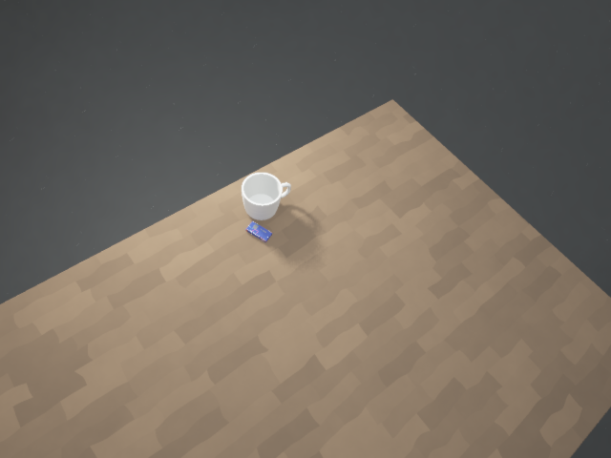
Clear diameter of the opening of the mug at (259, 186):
9 centimetres
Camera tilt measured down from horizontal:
59°
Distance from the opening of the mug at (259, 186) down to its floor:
8 centimetres
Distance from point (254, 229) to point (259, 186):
12 centimetres
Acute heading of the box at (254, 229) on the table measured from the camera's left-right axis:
31°
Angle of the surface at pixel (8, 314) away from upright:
90°
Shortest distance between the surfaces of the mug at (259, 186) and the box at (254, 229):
1 centimetre
